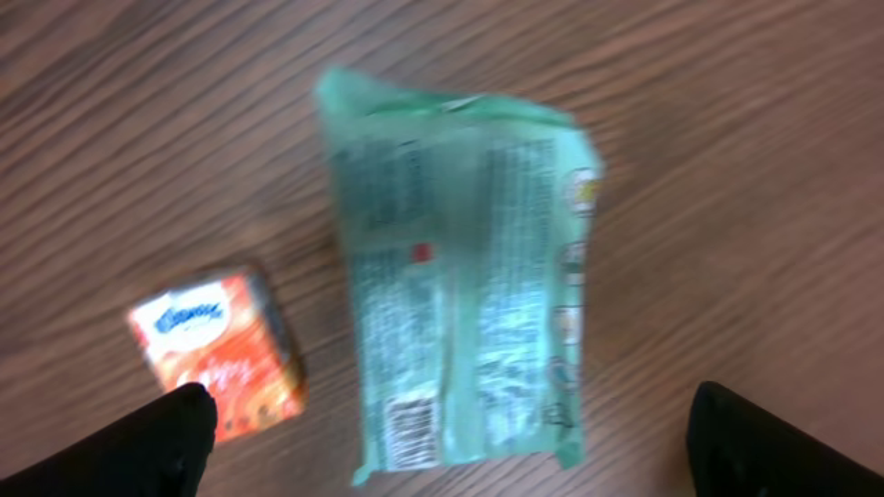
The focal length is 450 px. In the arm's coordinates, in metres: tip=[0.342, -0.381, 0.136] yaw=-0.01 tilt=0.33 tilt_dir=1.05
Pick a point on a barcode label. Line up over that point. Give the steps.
Barcode label: at (412, 450)
Spot straight below the gripper: (396, 269)
Offset right in the picture: about -0.002 m
Offset up in the picture: about -0.036 m
Picture right, in the arm's axes = (cos(yaw), sin(yaw)) = (cos(-0.01), sin(-0.01)) = (1.000, -0.010)
Picture up, in the arm's axes = (-sin(yaw), cos(yaw)) = (0.010, 1.000)
Move = offset right * picture right + offset up * picture up = -0.002 * (1.000, -0.010) + (-0.036) * (0.010, 1.000) = (-0.002, -0.036) m
New position = tip + move = (0.342, -0.381) + (-0.002, -0.036) = (0.340, -0.417) m
Length of the move = sqrt((-0.002)^2 + (-0.036)^2) = 0.036 m
Lined up before moving (within 0.02 m)? 0.036 >= 0.02, so no
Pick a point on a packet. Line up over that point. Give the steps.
Packet: at (207, 325)
Spot straight below the gripper: (396, 269)
Offset right in the picture: about -0.084 m
Offset up in the picture: about -0.018 m
Picture right, in the arm's axes = (cos(yaw), sin(yaw)) = (cos(-0.01), sin(-0.01)) = (1.000, -0.010)
Picture up, in the arm's axes = (-sin(yaw), cos(yaw)) = (0.010, 1.000)
Move = offset right * picture right + offset up * picture up = -0.084 * (1.000, -0.010) + (-0.018) * (0.010, 1.000) = (-0.084, -0.017) m
New position = tip + move = (0.342, -0.381) + (-0.084, -0.017) = (0.258, -0.398) m
Length of the move = sqrt((-0.084)^2 + (-0.017)^2) = 0.086 m
Lined up before moving (within 0.02 m)? 0.086 >= 0.02, so no
